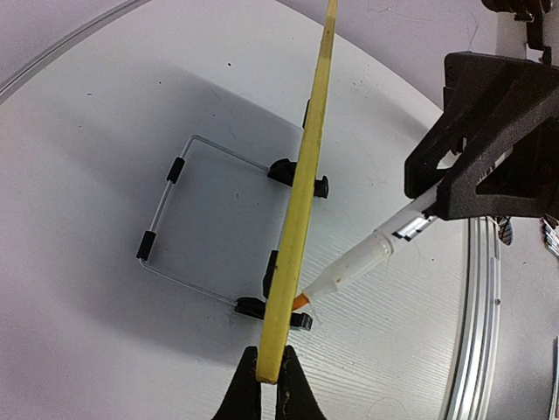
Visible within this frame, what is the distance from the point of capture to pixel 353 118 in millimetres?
451

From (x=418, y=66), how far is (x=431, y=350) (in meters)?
0.587

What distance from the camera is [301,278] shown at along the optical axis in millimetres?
304

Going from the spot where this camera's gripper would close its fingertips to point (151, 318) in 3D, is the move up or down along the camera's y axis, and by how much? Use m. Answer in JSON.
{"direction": "down", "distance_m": 0.049}

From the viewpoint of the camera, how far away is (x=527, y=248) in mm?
505

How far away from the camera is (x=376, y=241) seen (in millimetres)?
84

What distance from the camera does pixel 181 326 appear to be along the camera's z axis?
24.3cm

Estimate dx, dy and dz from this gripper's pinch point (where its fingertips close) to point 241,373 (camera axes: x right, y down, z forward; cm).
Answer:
(-0.9, -0.5, -2.0)

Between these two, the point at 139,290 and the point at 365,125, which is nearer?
the point at 139,290

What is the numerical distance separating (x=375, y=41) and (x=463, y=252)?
486 millimetres

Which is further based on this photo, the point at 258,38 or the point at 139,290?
the point at 258,38

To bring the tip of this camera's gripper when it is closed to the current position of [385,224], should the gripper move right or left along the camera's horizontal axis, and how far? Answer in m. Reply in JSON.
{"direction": "right", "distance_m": 0.035}

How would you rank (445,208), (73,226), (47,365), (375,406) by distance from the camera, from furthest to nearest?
(375,406) → (73,226) → (47,365) → (445,208)

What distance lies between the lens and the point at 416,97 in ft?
1.891

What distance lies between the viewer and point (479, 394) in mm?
300

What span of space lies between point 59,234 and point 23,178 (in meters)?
0.083

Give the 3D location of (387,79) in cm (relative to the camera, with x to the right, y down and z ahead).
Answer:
(24.4, -26.4, 55.9)

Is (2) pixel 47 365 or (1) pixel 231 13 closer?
(2) pixel 47 365

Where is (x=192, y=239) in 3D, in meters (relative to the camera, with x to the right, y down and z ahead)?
(-0.077, 0.034, 0.281)

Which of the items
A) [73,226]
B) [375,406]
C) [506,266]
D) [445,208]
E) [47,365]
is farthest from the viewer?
[506,266]

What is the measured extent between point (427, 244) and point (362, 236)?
0.403 ft

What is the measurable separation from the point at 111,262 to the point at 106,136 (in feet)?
0.470

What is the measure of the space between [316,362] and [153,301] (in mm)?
170

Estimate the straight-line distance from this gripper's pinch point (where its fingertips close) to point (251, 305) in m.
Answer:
0.173

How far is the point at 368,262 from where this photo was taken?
0.274ft

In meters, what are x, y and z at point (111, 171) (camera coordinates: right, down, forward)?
(-0.168, -0.035, 0.279)

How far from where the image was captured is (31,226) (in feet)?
0.736
